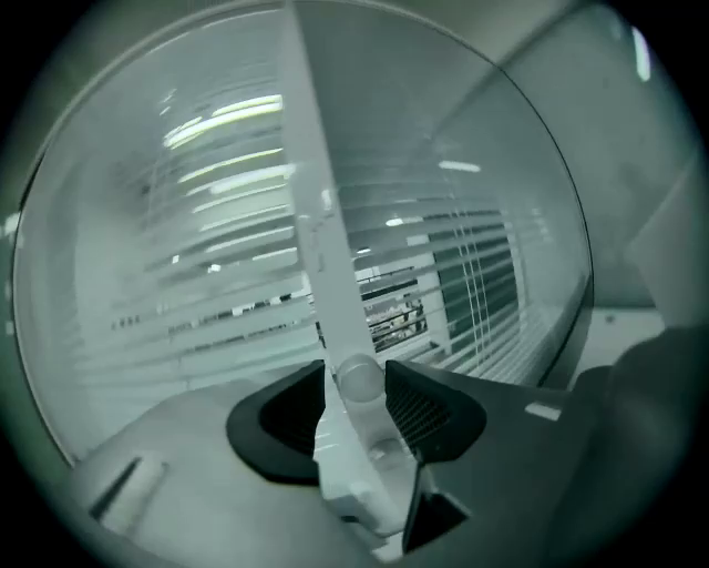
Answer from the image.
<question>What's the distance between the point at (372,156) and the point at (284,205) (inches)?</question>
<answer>about 4.5 in</answer>
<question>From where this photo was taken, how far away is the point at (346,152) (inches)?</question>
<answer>about 6.3 in</answer>
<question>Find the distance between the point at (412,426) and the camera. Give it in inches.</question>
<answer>about 2.5 in</answer>
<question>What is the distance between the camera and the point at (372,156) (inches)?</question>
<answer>about 6.5 in</answer>
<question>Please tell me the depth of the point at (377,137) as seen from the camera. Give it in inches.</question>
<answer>about 6.6 in</answer>
